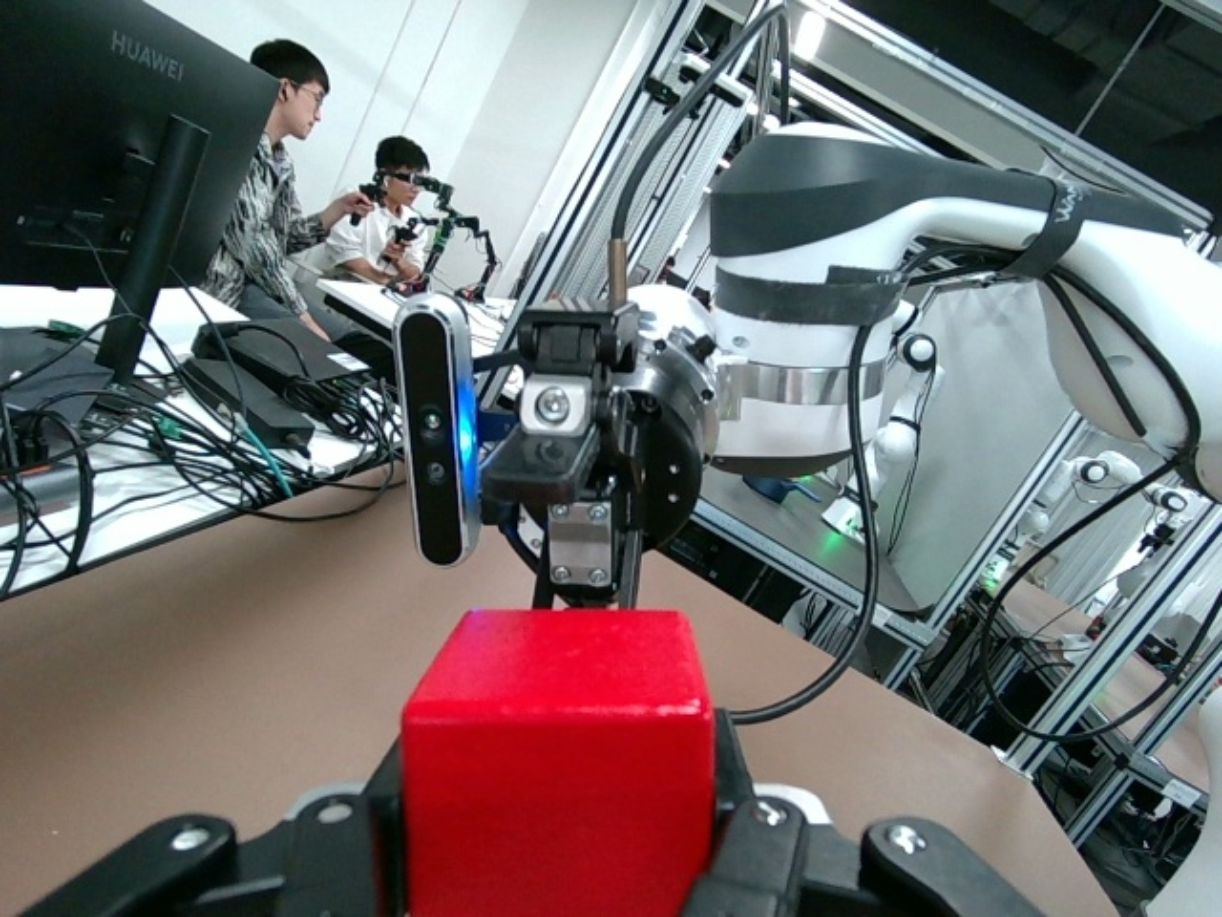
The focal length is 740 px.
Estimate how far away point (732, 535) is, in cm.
174.7
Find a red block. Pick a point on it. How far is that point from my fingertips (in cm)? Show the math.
Where the fingertips would meet: at (570, 746), depth ≈ 16.4 cm
Red block: at (558, 726), depth ≈ 11.2 cm
Ahead = object depth - fingertip depth = 11.2 - 16.4 = -5.2 cm
Right of the fingertips ≈ 0.1 cm
Down from the fingertips ≈ -2.3 cm
Straight-line distance = √(ahead² + right² + down²) = √((-5.2)² + 0.1² + (-2.3)²) = 5.7 cm
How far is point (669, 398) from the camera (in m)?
0.318
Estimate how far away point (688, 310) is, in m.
0.402
